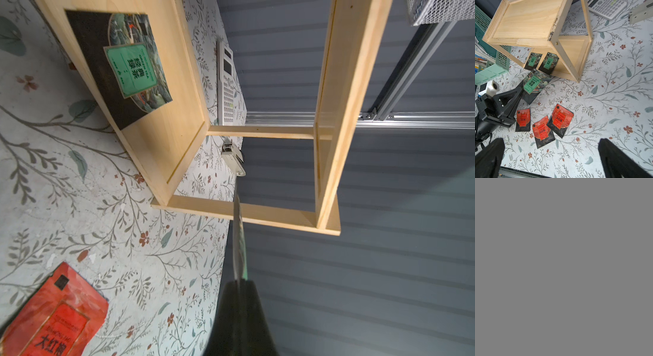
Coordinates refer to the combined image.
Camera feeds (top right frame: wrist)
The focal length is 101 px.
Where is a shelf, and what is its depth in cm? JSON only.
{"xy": [524, 23], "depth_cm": 28.9}
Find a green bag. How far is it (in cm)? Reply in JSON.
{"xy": [533, 85], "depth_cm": 27.9}
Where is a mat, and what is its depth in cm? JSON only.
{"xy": [631, 90], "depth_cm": 30.1}
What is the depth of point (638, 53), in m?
0.322
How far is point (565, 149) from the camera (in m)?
0.337
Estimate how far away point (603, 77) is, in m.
0.350
